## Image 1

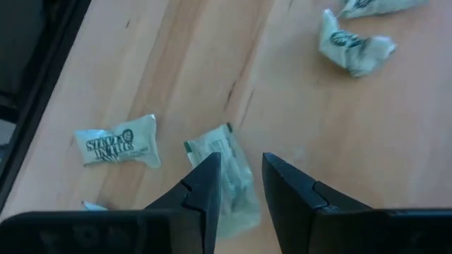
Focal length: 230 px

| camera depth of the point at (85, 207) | 13.5 centimetres. |
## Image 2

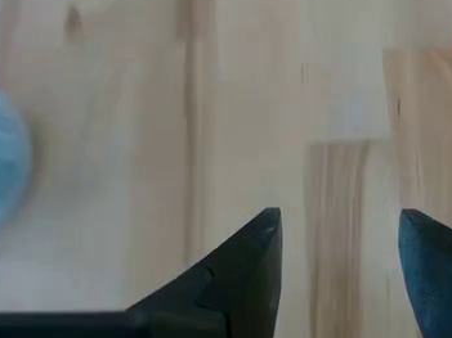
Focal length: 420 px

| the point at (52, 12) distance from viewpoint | 25.9 centimetres. |
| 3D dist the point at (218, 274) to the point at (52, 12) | 23.7 centimetres. |
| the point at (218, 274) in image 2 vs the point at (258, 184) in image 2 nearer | The point at (218, 274) in image 2. |
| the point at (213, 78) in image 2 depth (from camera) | 22.1 centimetres. |
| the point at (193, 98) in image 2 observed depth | 22.1 centimetres. |
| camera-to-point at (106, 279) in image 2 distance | 20.7 centimetres. |
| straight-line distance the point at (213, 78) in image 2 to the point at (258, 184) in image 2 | 6.2 centimetres. |
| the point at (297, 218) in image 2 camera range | 19.1 centimetres. |
